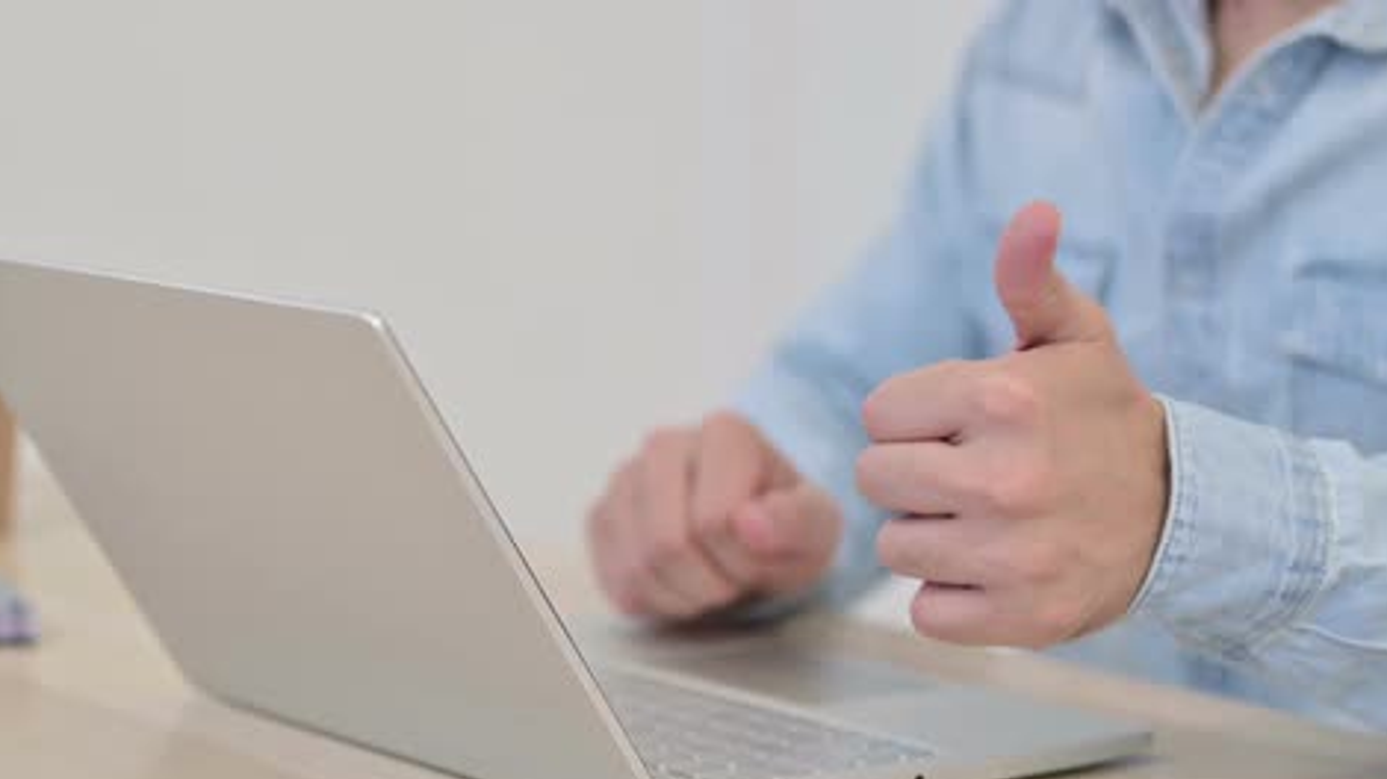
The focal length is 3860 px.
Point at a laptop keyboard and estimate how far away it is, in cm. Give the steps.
Position in the image: (736, 739)
Endpoints: (618, 715), (931, 753)
Apparent span = sqrt((931 - 618)^2 + (753 - 715)^2) = 315 px
Actual span ≈ 10.3 cm
Distance from the camera = focal length * actual span / apparent span = 3860 * 10.3 / 315 = 126.2 cm
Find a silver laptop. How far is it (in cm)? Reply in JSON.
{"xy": [423, 576], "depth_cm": 118.5}
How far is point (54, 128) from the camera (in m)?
2.335
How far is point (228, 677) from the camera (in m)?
1.363
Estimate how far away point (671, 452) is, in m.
1.572
